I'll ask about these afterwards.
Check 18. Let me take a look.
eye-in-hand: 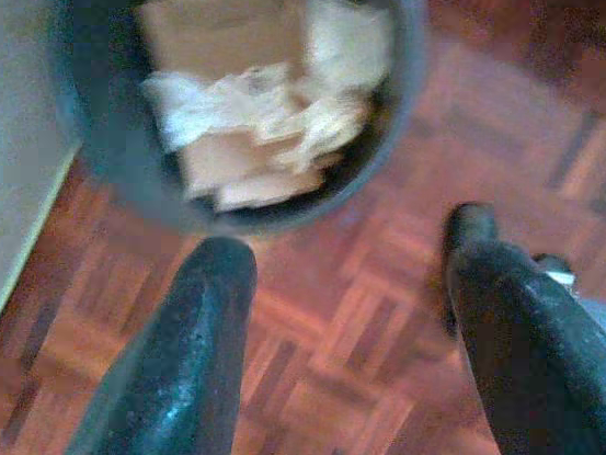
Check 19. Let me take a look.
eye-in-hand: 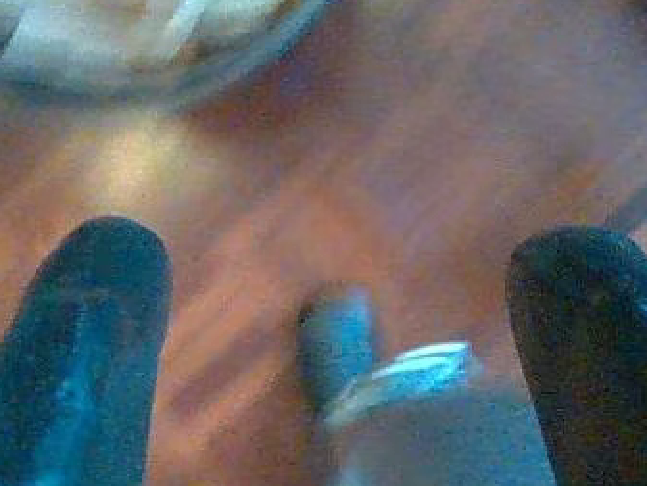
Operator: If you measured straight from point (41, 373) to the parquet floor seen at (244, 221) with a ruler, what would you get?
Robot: About 55.5 cm.
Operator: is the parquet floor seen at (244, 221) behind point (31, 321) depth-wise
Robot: Yep.
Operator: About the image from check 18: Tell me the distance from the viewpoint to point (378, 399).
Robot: About 65.4 cm.
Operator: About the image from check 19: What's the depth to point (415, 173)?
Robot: About 62.1 cm.
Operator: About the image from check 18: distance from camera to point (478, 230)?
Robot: About 57.5 cm.
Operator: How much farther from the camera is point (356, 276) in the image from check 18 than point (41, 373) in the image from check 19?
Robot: 57.5 cm.
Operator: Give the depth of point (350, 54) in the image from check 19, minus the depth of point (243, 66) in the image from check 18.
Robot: 14.8 cm.
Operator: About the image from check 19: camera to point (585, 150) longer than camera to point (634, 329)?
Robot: Yep.
